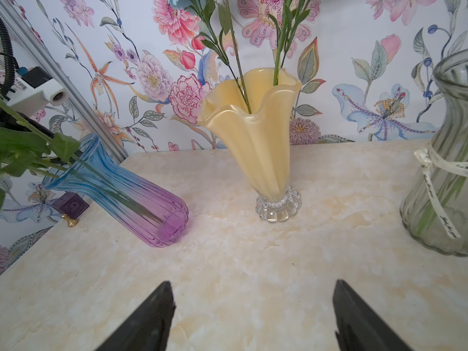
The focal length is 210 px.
Cam view up-or-down from the gripper axis for the yellow vase - up
camera-to-yellow vase distance - 25.8 cm
